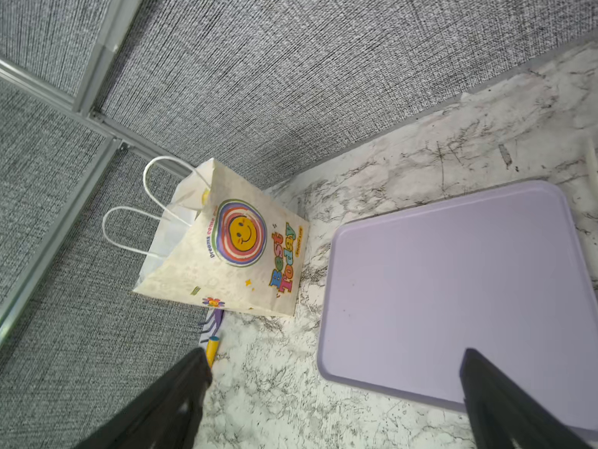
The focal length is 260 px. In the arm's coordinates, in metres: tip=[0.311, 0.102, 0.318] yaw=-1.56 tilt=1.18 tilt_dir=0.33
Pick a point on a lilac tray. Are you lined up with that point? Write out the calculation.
Lilac tray: pixel (456, 295)
Spot straight below the gripper: (498, 392)
Error right in the image ≈ -0.016 m
Error up in the image ≈ 0.109 m
Image right, in the arm's axes = (cos(yaw), sin(yaw)) = (cos(-1.56), sin(-1.56)) = (0.011, -1.000)
Image up, in the arm's axes = (-sin(yaw), cos(yaw)) = (1.000, 0.011)
Move = error right * image right + error up * image up = -0.016 * (0.011, -1.000) + 0.109 * (1.000, 0.011) = (0.109, 0.017) m
New position = tip + move = (0.311, 0.102) + (0.109, 0.017) = (0.420, 0.119) m
Distance to move = sqrt(0.109^2 + 0.017^2) = 0.110 m
Lined up (within 0.02 m)? 0.110 >= 0.02, so no
